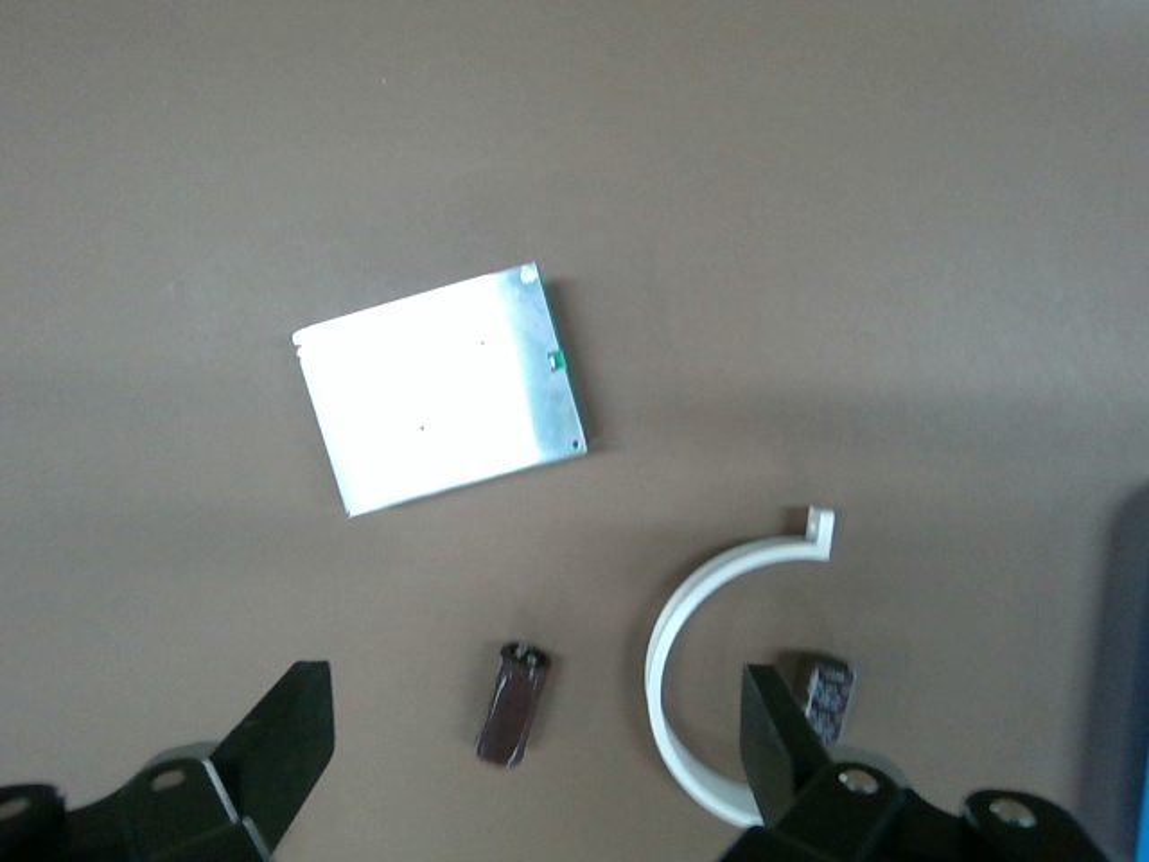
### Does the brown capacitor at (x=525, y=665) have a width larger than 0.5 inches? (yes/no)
Yes

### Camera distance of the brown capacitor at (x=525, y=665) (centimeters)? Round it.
I'd estimate 38 centimeters.

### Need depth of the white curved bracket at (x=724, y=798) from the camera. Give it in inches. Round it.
Around 15 inches.

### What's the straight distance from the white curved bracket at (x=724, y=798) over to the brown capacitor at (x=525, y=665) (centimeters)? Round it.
approx 14 centimeters

